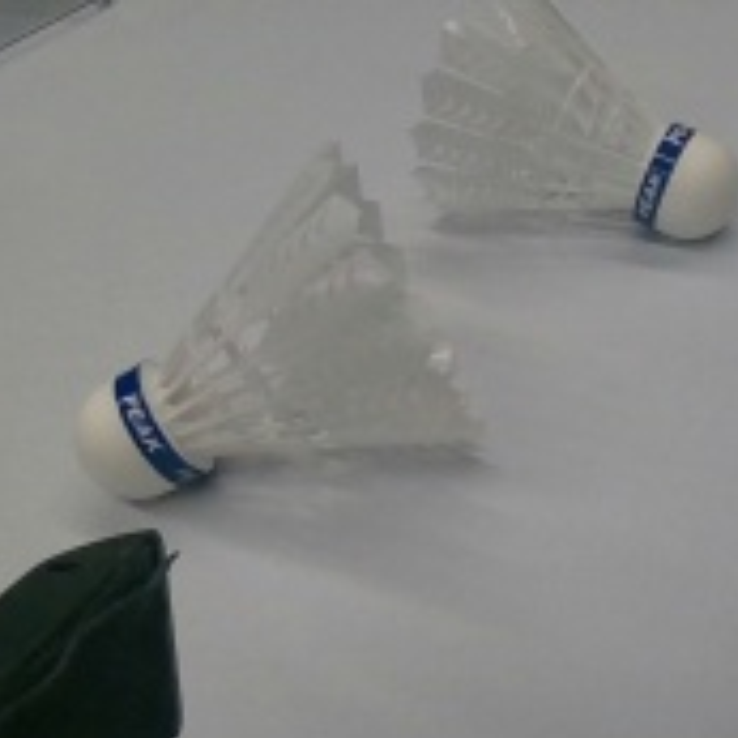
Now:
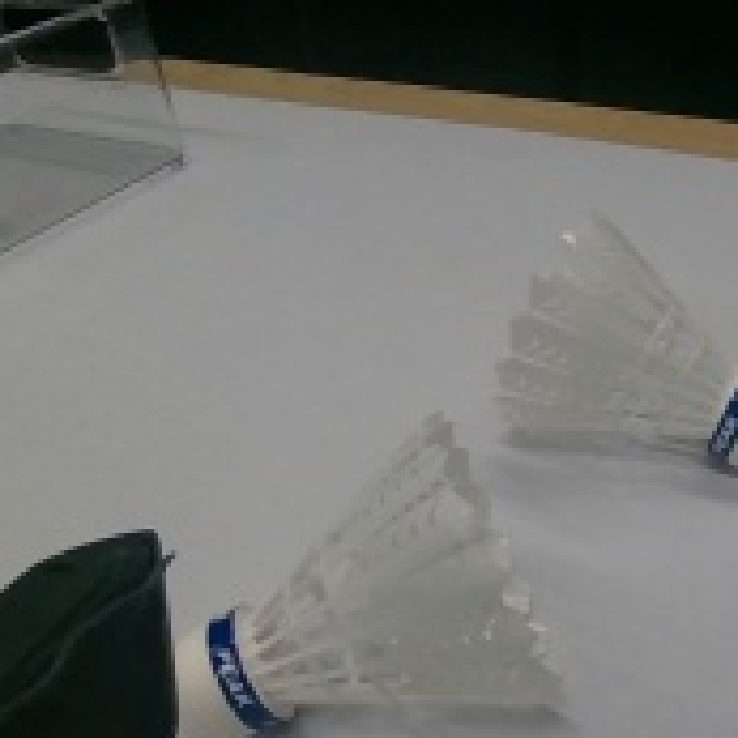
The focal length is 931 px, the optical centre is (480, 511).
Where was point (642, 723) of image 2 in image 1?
[559, 460]
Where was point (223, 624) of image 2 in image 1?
[130, 377]
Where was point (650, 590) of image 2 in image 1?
[573, 348]
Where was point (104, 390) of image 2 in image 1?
[28, 209]
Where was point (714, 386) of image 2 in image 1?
[635, 144]
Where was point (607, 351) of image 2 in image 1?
[524, 110]
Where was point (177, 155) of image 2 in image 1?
out of view
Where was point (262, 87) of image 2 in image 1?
out of view
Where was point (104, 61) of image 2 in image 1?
out of view
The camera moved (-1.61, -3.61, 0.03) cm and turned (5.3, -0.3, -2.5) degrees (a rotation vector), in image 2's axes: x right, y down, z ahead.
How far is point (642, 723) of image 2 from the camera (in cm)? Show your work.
In image 1: (559, 460)
Lens distortion: small
Without the rotation = (559, 460) rotated by (-5.3, 0.3, 2.5) degrees = (564, 550)
Parallax in y = 550 - 723 = -173 px
Pixels from centre = 550 - 511 = 39 px
Depth = (focal length × move down - pixels from centre × move ahead) / parallax = (931 × (-3.61) - 39 × 0.03) / (-173) = (-3360.91 - 1.17) / (-173) = -3362.08 / (-173) = 19.4 cm
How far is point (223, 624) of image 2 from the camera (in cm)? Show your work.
In image 1: (130, 377)
Lens distortion: small
Without the rotation = (130, 377) rotated by (-5.3, 0.3, 2.5) degrees = (143, 449)
Parallax in y = 449 - 624 = -175 px
Pixels from centre = 449 - 511 = -62 px
Depth = (focal length × move down - pixels from centre × move ahead) / parallax = (931 × (-3.61) - (-62) × 0.03) / (-175) = (-3360.91 - (-1.86)) / (-175) = -3359.05 / (-175) = 19.2 cm
